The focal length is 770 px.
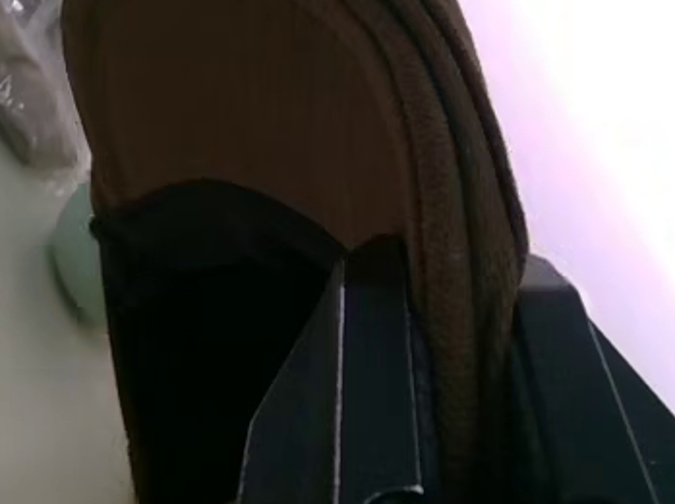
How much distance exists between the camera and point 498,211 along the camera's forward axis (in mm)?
73

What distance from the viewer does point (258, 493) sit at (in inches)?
2.37

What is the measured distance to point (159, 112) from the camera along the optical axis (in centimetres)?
14.2

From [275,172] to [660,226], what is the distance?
0.721 meters

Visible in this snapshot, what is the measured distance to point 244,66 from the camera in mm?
118

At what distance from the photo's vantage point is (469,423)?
69 mm

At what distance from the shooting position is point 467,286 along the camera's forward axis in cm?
7.1

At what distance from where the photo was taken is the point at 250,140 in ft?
0.422

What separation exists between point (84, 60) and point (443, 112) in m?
0.094

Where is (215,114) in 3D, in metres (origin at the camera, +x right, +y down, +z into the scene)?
(-0.021, -0.024, 0.131)

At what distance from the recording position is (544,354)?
67 mm

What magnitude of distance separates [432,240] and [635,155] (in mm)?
779

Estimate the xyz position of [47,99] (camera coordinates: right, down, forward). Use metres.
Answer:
(-0.231, -0.121, 0.594)

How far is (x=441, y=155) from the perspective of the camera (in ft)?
0.240

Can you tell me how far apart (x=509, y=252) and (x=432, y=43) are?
2.3cm

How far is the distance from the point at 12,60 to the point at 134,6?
50.6 centimetres

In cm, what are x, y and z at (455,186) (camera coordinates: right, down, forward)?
(1.1, -0.6, 7.3)

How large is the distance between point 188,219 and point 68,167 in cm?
51.3

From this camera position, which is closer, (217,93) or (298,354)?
(298,354)

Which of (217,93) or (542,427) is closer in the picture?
(542,427)
